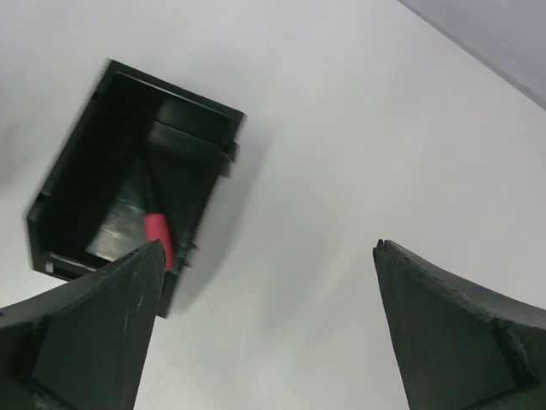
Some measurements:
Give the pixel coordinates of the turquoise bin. Not in frame.
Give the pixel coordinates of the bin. (98,184)
